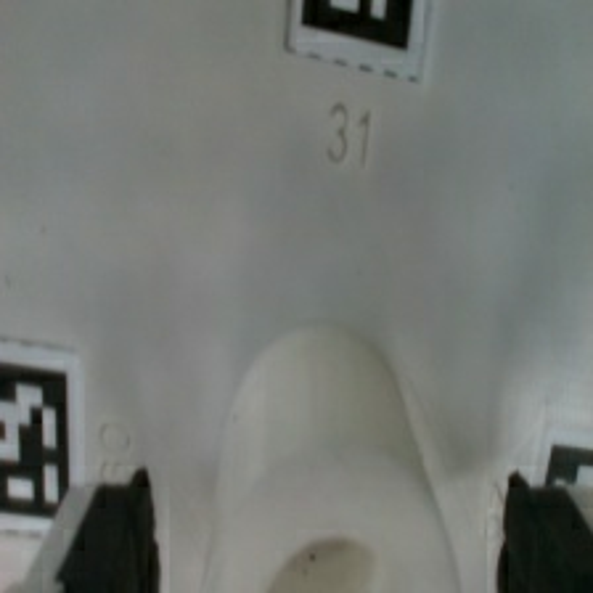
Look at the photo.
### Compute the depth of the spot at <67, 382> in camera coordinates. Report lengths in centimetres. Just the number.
8.7

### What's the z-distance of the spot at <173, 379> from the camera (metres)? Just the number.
0.087

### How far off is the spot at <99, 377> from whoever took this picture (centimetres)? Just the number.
8.7

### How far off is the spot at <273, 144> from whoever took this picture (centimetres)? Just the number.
8.0

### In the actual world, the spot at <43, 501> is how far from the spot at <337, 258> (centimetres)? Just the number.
7.0

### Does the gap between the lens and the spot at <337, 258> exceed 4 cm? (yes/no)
Yes

